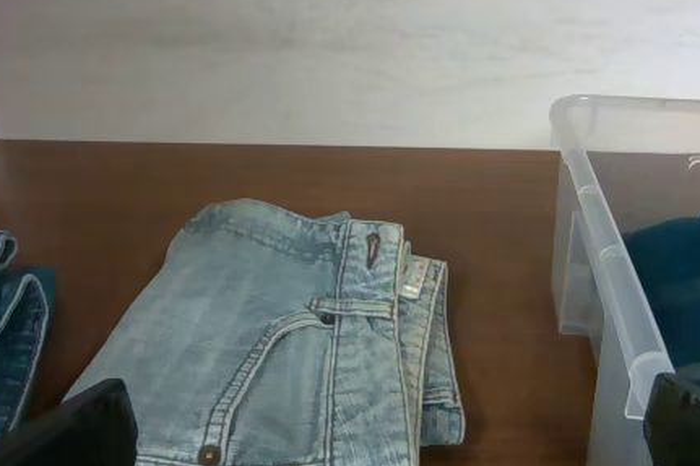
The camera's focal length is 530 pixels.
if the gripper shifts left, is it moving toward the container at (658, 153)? nope
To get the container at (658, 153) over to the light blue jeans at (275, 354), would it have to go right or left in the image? left
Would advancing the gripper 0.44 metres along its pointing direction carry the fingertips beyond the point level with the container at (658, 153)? yep
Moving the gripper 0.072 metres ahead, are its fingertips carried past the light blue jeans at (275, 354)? nope
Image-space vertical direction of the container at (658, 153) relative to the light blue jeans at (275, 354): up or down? up
